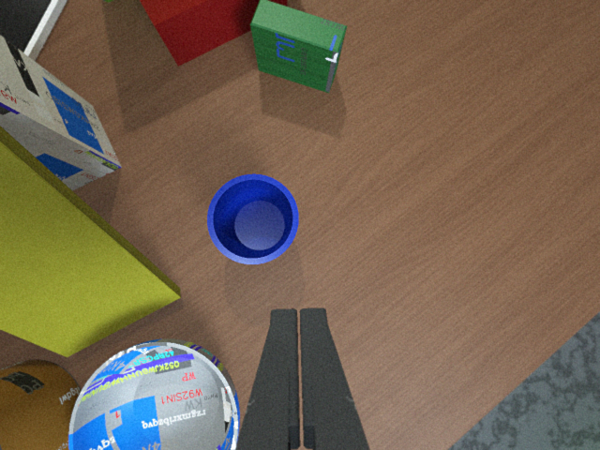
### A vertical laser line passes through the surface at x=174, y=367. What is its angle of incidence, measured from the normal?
0 degrees

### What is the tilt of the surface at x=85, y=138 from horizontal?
90 degrees

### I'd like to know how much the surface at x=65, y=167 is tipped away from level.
90 degrees

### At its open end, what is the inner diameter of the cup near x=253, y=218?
43 mm

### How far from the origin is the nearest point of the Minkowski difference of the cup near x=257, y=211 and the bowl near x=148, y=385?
53 mm

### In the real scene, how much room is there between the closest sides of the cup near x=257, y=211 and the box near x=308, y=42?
82 mm

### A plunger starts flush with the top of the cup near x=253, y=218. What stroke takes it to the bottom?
31 mm

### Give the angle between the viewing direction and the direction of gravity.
7 degrees

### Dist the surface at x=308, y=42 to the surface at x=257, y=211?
104 mm

